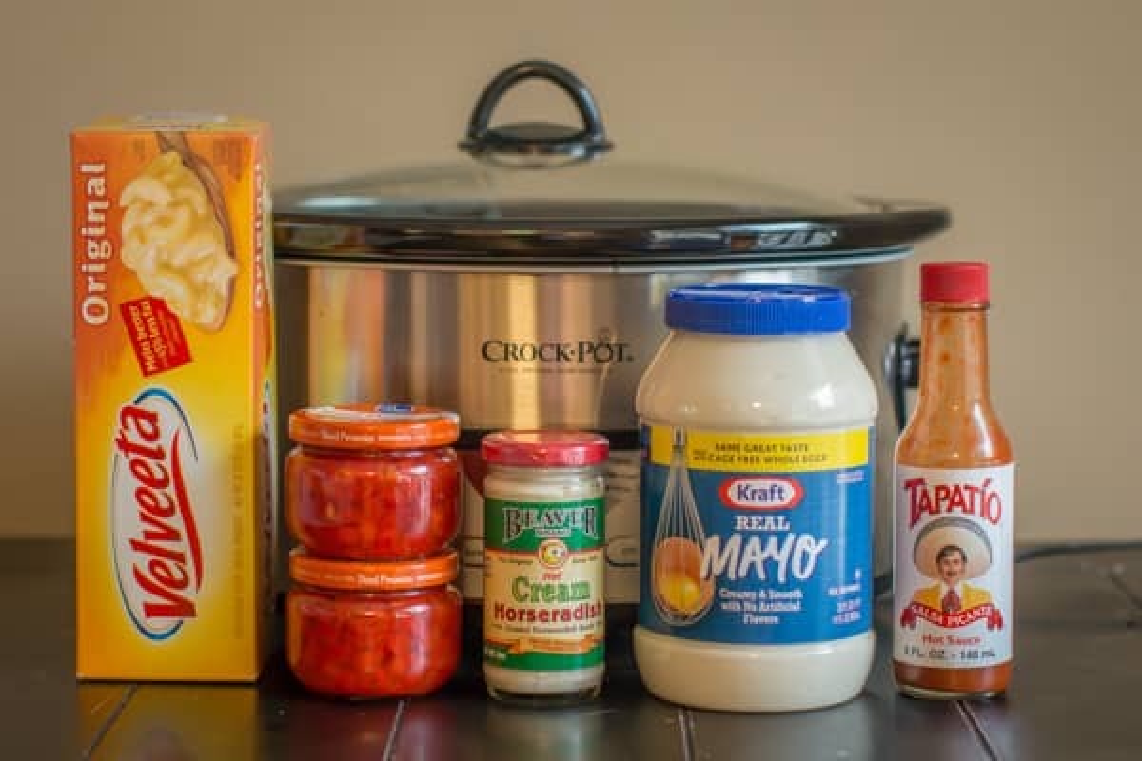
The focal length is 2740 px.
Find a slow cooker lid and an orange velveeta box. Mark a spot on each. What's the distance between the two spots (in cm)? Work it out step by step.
Slow cooker lid: at (577, 204), depth ~ 117.9 cm
Orange velveeta box: at (174, 400), depth ~ 111.4 cm
Offset across the image ~ 18.4 cm
Depth offset = 117.9 - 111.4 = 6.5 cm
Total distance = sqrt(offset across the image**2 + depth offset**2) = sqrt(18.4**2 + 6.5**2) = 19.5 cm
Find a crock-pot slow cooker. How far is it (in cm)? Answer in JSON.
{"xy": [554, 290], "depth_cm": 115.0}
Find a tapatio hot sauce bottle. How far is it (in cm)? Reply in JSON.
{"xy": [954, 507], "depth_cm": 110.1}
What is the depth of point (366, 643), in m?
1.104
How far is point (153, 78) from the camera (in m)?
1.395
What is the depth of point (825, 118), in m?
1.404
